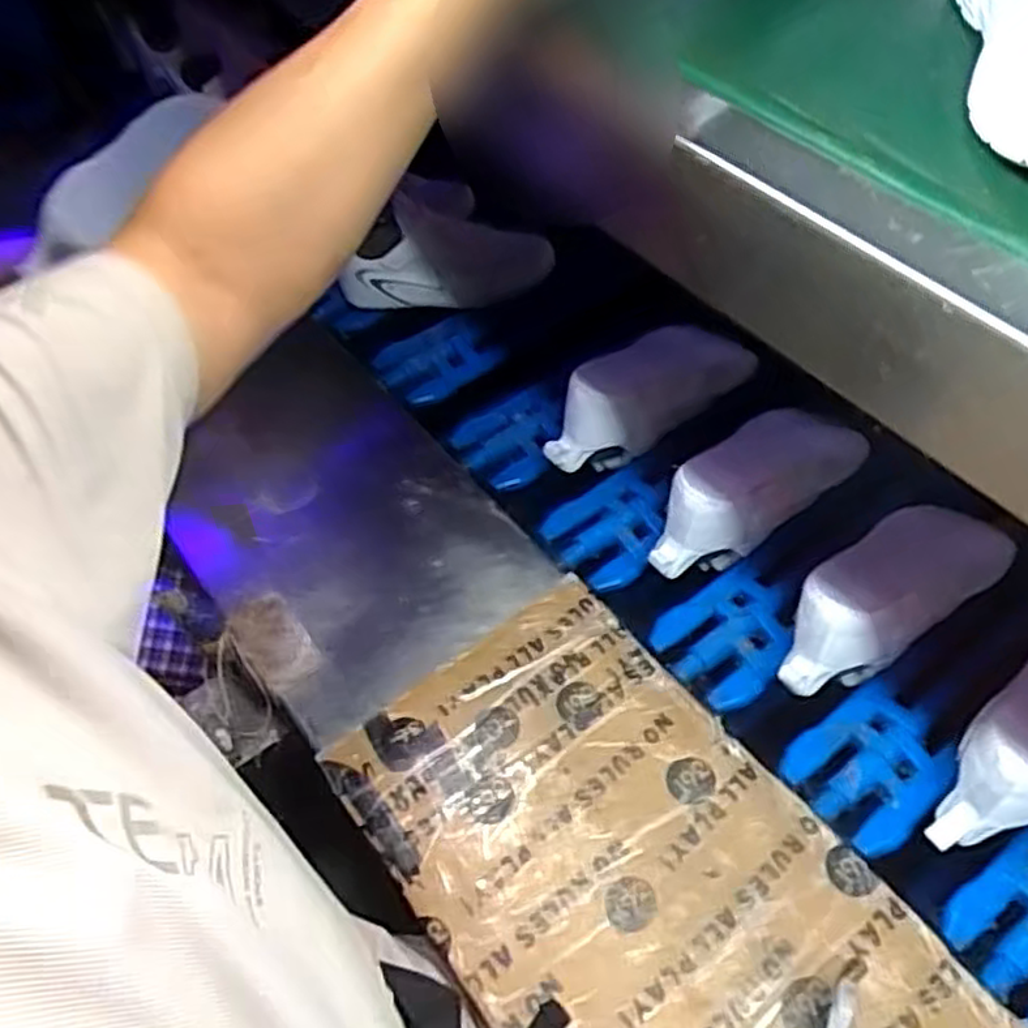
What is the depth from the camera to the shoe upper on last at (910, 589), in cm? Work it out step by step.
Edges: (779, 680), (985, 523)
Physical size parallel to the image plane ≈ 19.7 cm
Size in the image = √((985 − 779)² + (680 − 523)²) = 259 px
Focal length ≈ 870 px
Distance from the camera = focal length × physical size ÷ size in the image = 870 × 19.7 ÷ 259 = 66.2 cm
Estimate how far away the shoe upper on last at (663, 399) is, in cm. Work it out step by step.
Edges: (551, 462), (727, 338)
Physical size parallel to the image plane ≈ 20.0 cm
Size in the image = √((727 − 551)² + (462 − 338)²) = 215 px
Distance from the camera = focal length × physical size ÷ size in the image = 870 × 20.0 ÷ 215 = 80.9 cm
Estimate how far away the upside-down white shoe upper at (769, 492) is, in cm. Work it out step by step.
Edges: (658, 572), (849, 427)
Physical size parallel to the image plane ≈ 20.2 cm
Size in the image = √((849 − 658)² + (572 − 427)²) = 240 px
Distance from the camera = focal length × physical size ÷ size in the image = 870 × 20.2 ÷ 240 = 73.2 cm
